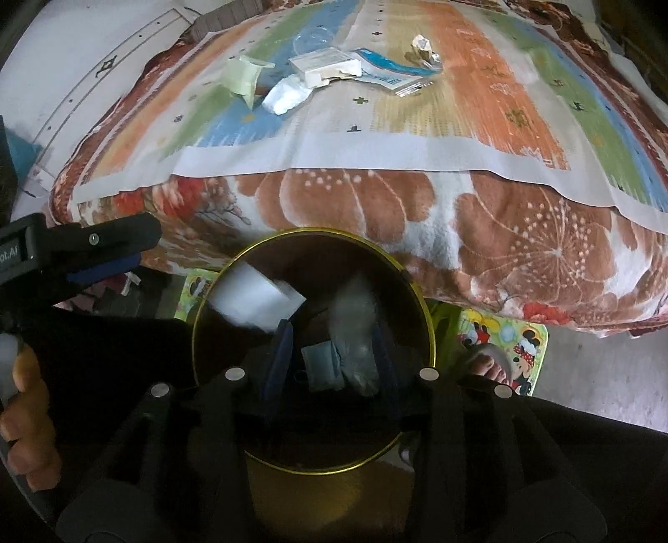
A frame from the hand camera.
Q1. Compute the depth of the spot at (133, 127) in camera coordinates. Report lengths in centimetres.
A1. approx. 40.9 cm

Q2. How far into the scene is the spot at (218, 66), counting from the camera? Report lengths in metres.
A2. approx. 0.425 m

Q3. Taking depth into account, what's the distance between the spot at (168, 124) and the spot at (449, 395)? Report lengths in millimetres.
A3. approx. 528 mm

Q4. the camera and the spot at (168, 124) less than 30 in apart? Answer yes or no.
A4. yes

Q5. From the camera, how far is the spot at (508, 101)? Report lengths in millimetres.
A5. approx. 218 mm

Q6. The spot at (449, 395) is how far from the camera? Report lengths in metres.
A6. approx. 0.066 m

